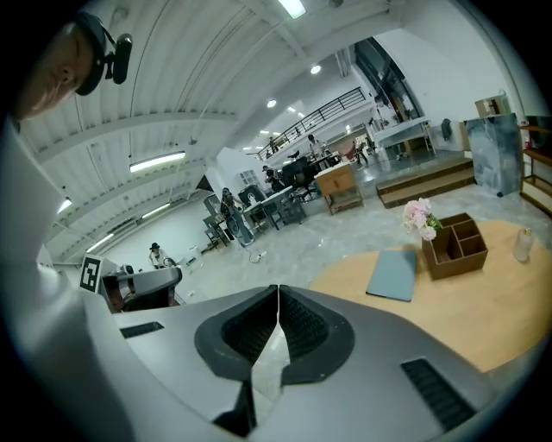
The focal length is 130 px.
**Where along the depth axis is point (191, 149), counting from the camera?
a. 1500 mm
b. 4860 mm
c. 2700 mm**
c

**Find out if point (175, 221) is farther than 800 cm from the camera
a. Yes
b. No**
b

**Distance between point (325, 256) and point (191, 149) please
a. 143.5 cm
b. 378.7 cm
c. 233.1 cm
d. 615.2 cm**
b

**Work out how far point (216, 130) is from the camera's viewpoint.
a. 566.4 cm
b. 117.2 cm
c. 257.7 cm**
c

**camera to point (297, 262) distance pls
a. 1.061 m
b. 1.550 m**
b

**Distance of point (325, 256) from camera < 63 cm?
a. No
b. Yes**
a

